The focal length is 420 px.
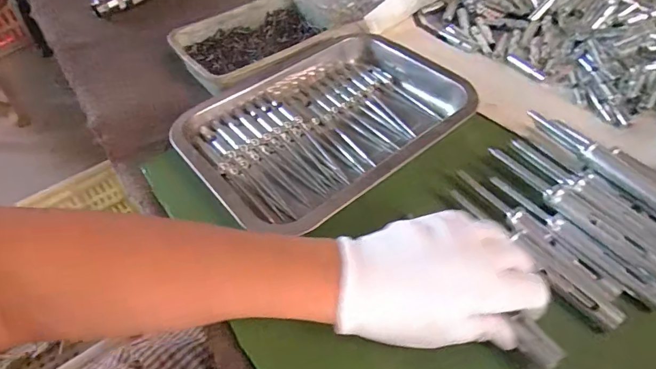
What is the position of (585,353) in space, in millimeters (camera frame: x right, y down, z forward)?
(172, 113, 287)

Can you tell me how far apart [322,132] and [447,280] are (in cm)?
22.6

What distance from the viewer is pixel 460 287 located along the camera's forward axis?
247mm

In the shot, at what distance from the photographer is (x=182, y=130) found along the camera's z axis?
39.5 cm

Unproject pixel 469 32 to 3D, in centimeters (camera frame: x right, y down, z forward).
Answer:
(17.2, -18.5, 51.1)

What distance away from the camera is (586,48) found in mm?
479

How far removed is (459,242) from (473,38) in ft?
1.083

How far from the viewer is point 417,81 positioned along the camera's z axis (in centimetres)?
45.3

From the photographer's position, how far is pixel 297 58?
46.1 cm

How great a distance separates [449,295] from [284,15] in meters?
0.426

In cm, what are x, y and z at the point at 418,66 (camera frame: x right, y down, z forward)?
(9.6, -12.6, 44.9)

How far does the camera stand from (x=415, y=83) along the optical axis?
45.6cm

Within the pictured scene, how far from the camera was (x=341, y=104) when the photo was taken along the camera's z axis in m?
0.443

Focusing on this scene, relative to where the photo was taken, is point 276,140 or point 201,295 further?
point 276,140

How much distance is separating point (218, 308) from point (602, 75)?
0.445 m

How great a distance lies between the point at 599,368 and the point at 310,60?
0.377 meters

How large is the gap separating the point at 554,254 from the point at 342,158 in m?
0.193

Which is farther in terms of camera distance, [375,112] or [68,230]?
[375,112]

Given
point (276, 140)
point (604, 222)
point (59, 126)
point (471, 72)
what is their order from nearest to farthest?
1. point (604, 222)
2. point (276, 140)
3. point (471, 72)
4. point (59, 126)

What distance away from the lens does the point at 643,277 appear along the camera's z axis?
0.299 meters

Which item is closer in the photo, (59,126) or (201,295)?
(201,295)

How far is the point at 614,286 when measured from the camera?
0.982ft

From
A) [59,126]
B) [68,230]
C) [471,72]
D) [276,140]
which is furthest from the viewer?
[59,126]
